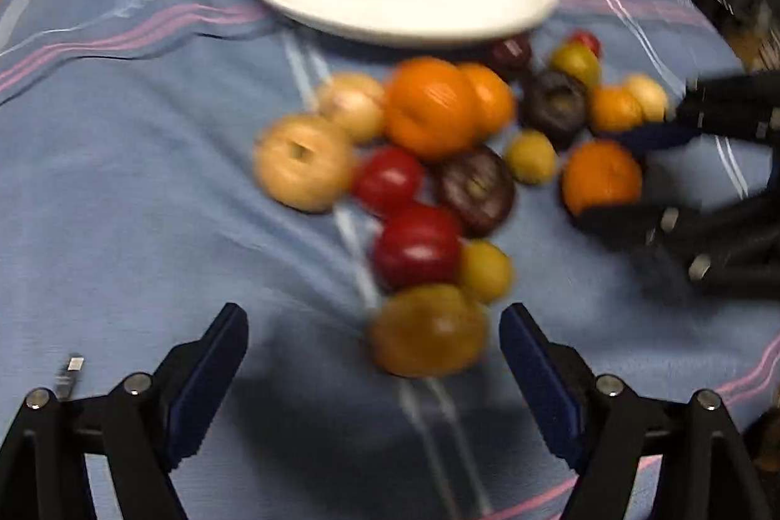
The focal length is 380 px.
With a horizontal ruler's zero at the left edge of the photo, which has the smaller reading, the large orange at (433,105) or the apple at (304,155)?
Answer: The apple
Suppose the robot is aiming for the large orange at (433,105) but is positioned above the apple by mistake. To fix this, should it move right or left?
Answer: Right
